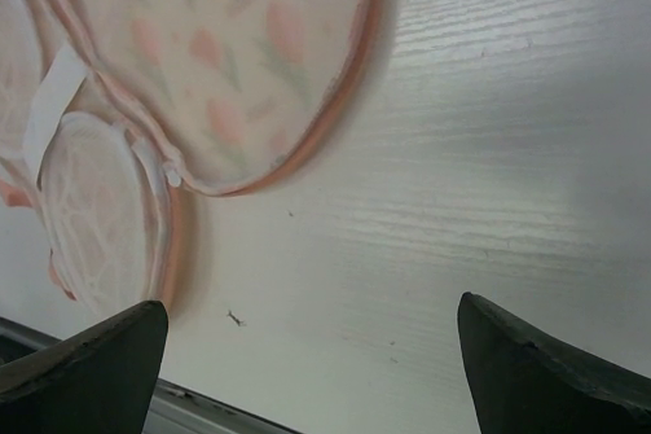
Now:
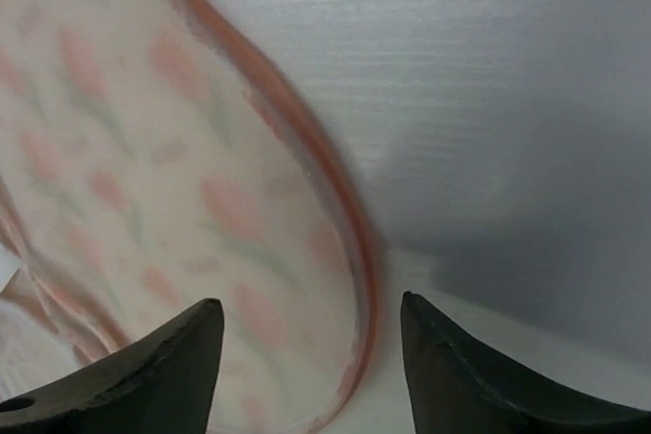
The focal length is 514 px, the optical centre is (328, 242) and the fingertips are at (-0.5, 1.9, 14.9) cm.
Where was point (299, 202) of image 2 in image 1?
out of view
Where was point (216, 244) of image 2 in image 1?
out of view
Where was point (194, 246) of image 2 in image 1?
out of view
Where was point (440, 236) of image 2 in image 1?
out of view
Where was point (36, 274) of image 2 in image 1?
[101, 72]
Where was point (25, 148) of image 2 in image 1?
out of view
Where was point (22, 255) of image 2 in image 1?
[91, 61]
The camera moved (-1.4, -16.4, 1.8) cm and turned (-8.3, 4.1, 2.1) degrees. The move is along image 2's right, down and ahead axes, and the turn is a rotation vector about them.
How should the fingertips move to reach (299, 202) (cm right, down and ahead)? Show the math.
Match in image 1: out of view, so can't triangulate
Depth: about 17.0 cm
Right of the camera = (x - centre x) * depth / focal length = (299 - 328) * 17.0 / 514 = -1.0 cm
Down from the camera = (y - centre y) * depth / focal length = (202 - 242) * 17.0 / 514 = -1.3 cm
Offset = (right, down, depth) - fingertips = (-1.0, -1.3, 17.0) - (-0.5, 1.9, 14.9) = (-0.5, -3.2, 2.1) cm
Between the fingers? no
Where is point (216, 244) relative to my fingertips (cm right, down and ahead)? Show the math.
Match in image 1: out of view, so can't triangulate
Depth: about 20.2 cm
Right of the camera = (x - centre x) * depth / focal length = (216 - 328) * 20.2 / 514 = -4.4 cm
Down from the camera = (y - centre y) * depth / focal length = (244 - 242) * 20.2 / 514 = 0.1 cm
Offset = (right, down, depth) - fingertips = (-4.4, 0.1, 20.2) - (-0.5, 1.9, 14.9) = (-3.9, -1.8, 5.3) cm
Between the fingers? no
